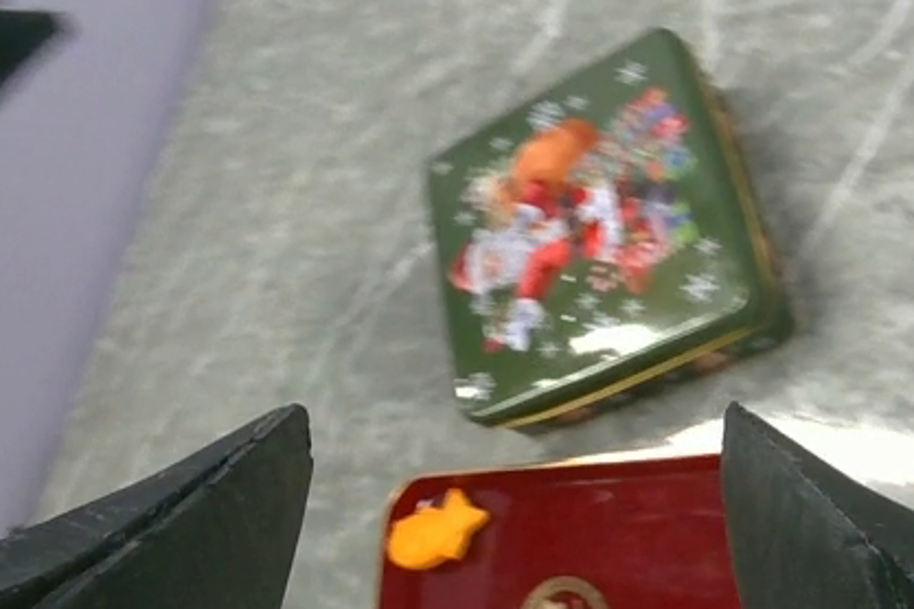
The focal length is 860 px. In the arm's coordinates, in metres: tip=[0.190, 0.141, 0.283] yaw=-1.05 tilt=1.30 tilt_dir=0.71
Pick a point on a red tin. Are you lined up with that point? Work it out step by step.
Red tin: at (700, 550)
Spot straight below the gripper: (906, 567)
Offset right in the picture ≈ -0.093 m
Offset up in the picture ≈ 0.013 m
Picture right, in the arm's axes = (cos(yaw), sin(yaw)) = (cos(-1.05), sin(-1.05)) = (0.498, -0.867)
Picture up, in the arm's axes = (-sin(yaw), cos(yaw)) = (0.867, 0.498)
Move = offset right × picture right + offset up × picture up = -0.093 × (0.498, -0.867) + 0.013 × (0.867, 0.498) = (-0.035, 0.087) m
New position = tip + move = (0.190, 0.141) + (-0.035, 0.087) = (0.155, 0.228) m
Distance to move = √((-0.035)² + 0.087²) = 0.094 m
Lined up (within 0.02 m)? 0.094 ≥ 0.02, so no
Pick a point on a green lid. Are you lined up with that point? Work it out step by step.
Green lid: at (603, 253)
Spot straight below the gripper: (906, 567)
Offset right in the picture ≈ -0.107 m
Offset up in the picture ≈ 0.151 m
Picture right, in the arm's axes = (cos(yaw), sin(yaw)) = (cos(-1.05), sin(-1.05)) = (0.498, -0.867)
Picture up, in the arm's axes = (-sin(yaw), cos(yaw)) = (0.867, 0.498)
Move = offset right × picture right + offset up × picture up = -0.107 × (0.498, -0.867) + 0.151 × (0.867, 0.498) = (0.078, 0.168) m
New position = tip + move = (0.190, 0.141) + (0.078, 0.168) = (0.268, 0.309) m
Distance to move = √(0.078² + 0.168²) = 0.185 m
Lined up (within 0.02 m)? 0.185 ≥ 0.02, so no
